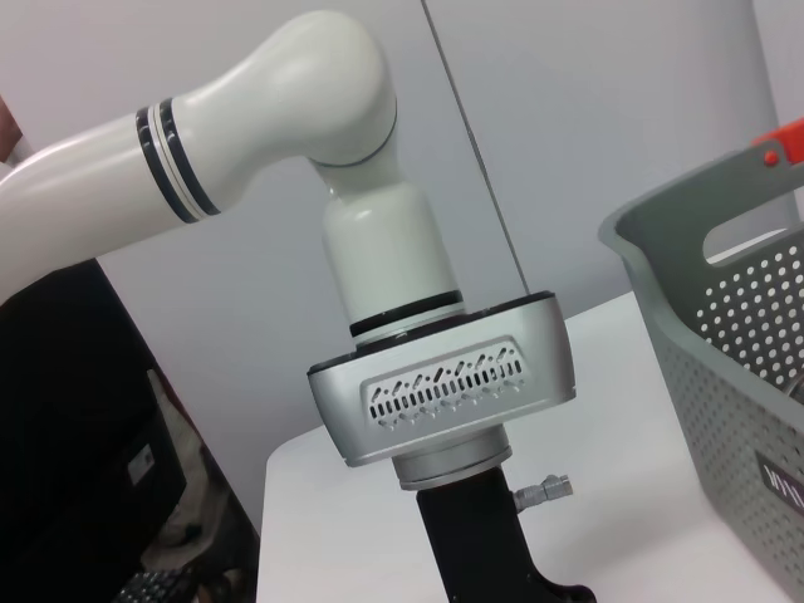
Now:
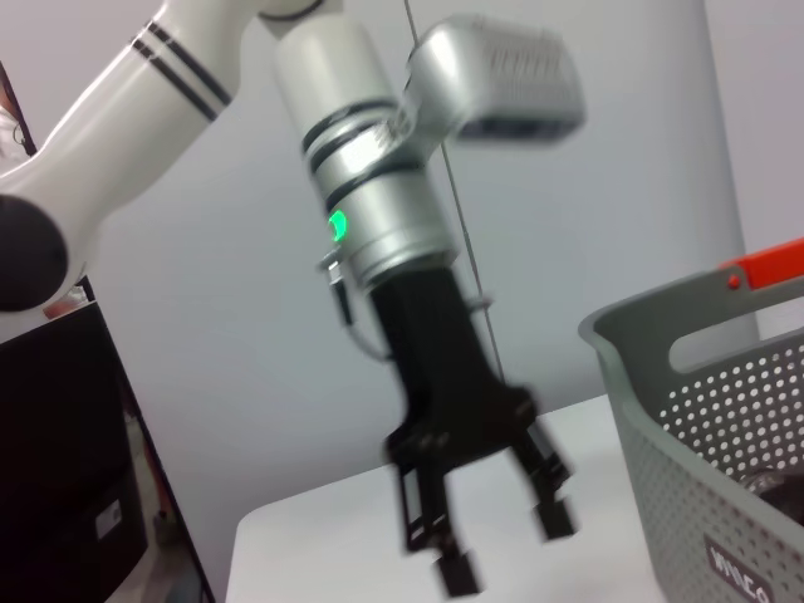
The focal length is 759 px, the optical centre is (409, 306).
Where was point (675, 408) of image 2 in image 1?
[713, 306]
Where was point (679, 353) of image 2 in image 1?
[712, 244]
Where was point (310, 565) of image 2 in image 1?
[342, 499]
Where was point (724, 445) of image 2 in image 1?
[768, 340]
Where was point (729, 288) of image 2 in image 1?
[765, 166]
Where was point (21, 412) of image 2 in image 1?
[33, 371]
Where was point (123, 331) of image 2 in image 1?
[122, 277]
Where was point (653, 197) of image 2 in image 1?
[673, 70]
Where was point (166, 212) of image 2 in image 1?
hidden
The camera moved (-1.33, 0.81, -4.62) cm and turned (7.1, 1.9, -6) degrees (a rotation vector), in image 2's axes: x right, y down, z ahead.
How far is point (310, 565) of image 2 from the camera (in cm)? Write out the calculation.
Match in image 1: (342, 499)
Lens distortion: small
Corrected for the turn = (342, 499) rotated by (-7.1, -1.9, 6) degrees = (288, 594)
Shift in y = 594 - 565 = 29 px
Pixels from centre = 594 - 306 = 288 px
Depth = (focal length * move down - pixels from centre * move ahead) / shift = (759 * 0.81 - 288 * (-4.62)) / 29 = (614.79 - (-1330.56)) / 29 = 1945.35 / 29 = 67.1 cm
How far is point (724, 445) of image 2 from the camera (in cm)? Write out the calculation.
Match in image 1: (768, 340)
Lens distortion: small
Corrected for the turn = (768, 340) rotated by (-7.1, -1.9, 6) degrees = (733, 470)
Shift in y = 470 - 445 = 25 px
Pixels from centre = 470 - 306 = 164 px
Depth = (focal length * move down - pixels from centre * move ahead) / shift = (759 * 0.81 - 164 * (-4.62)) / 25 = (614.79 - (-757.68)) / 25 = 1372.47 / 25 = 54.9 cm
